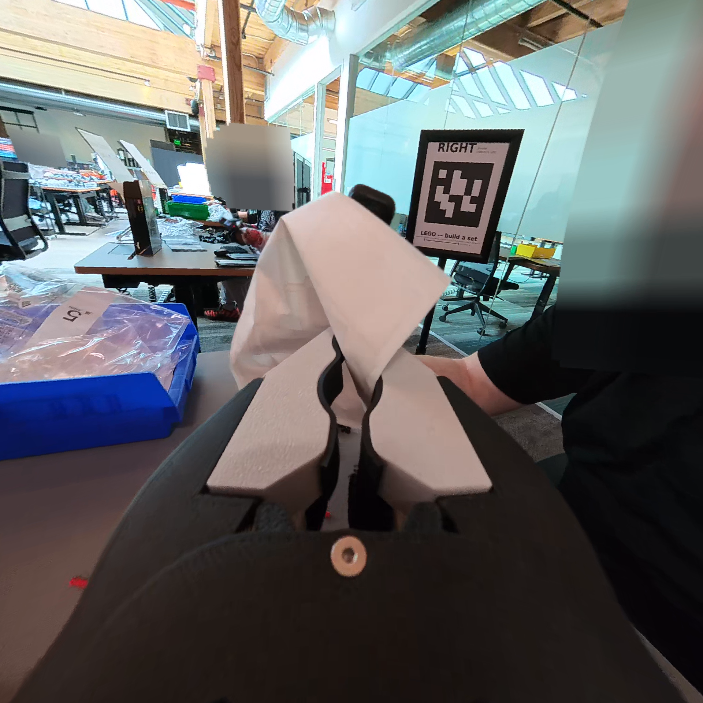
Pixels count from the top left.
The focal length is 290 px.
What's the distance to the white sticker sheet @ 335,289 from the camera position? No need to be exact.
Around 4 in.
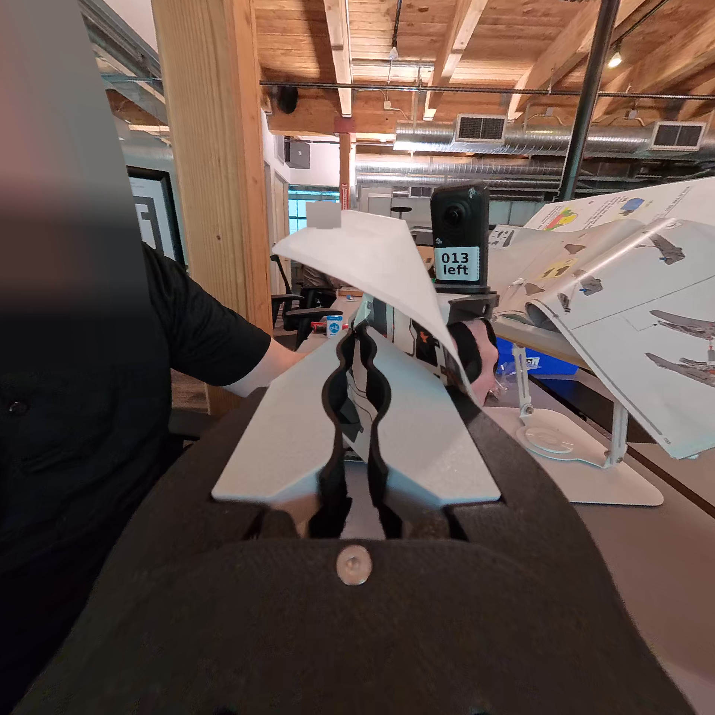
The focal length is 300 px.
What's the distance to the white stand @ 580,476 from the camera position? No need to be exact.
Around 15 in.
